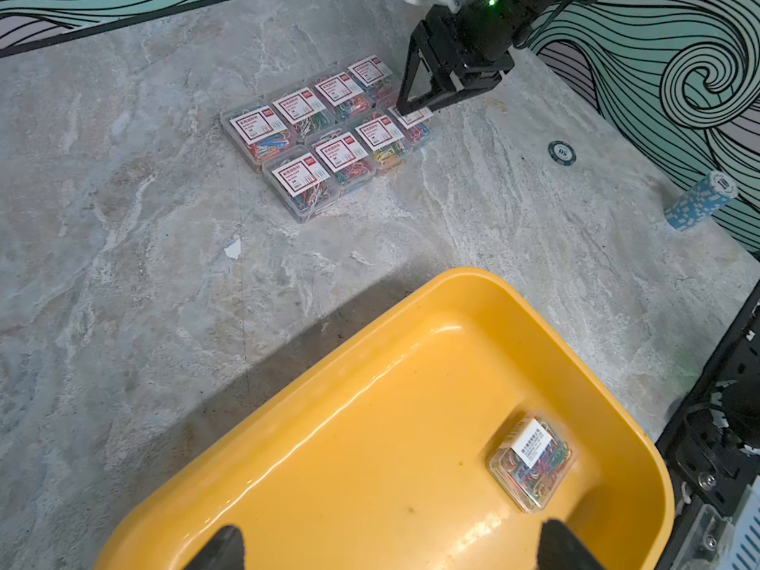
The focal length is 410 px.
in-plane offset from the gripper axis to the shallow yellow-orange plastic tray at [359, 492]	left: 24 millimetres, down: 181 millimetres
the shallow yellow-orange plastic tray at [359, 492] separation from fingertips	244 millimetres
